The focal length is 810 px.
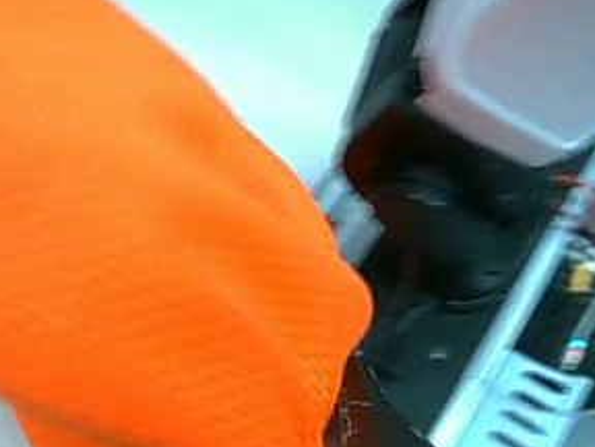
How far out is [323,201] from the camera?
1.327 ft

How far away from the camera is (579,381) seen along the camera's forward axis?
359 millimetres

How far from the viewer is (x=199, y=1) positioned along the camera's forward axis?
1.559 ft

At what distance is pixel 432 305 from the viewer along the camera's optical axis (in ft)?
1.217

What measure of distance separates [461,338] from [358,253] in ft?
0.205

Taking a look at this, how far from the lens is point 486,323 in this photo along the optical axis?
1.210 ft

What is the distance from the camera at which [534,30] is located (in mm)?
208

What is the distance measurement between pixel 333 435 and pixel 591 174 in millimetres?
353

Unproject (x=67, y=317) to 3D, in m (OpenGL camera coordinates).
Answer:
(-0.029, -0.012, -0.100)

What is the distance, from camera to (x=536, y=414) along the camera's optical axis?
1.155ft

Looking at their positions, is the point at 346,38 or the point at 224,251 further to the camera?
the point at 346,38

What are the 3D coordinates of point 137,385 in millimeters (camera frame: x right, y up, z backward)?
(-19, -20, -96)

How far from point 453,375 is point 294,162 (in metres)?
0.139

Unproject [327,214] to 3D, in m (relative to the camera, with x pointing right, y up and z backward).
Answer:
(0.014, 0.004, -0.403)

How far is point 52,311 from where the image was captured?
10.1 centimetres

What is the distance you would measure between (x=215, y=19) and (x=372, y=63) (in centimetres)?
22.0

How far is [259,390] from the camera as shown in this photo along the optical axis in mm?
99

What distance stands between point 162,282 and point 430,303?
0.280m

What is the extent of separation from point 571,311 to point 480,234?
11.0 cm
